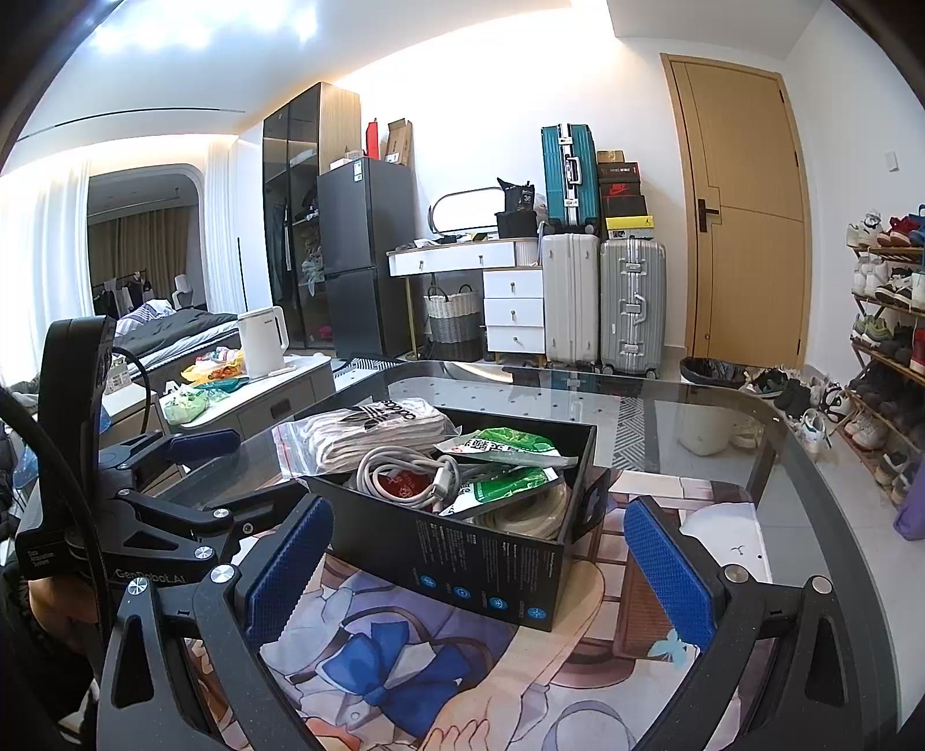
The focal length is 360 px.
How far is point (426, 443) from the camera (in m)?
0.230
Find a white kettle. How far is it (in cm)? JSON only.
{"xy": [265, 337], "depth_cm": 101.1}
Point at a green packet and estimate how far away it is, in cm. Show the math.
Location: (477, 499)
Edge pixels: (449, 506), (557, 474)
Apparent span = sqrt((557 - 449)**2 + (506 - 474)**2) = 113 px
Real span ~ 6.1 cm
Distance = focal length * real span / apparent span = 360 * 6.1 / 113 = 19.4 cm
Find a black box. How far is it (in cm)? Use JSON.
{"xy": [621, 204], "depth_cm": 157.3}
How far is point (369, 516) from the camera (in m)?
0.185
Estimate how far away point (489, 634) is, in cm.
16.7
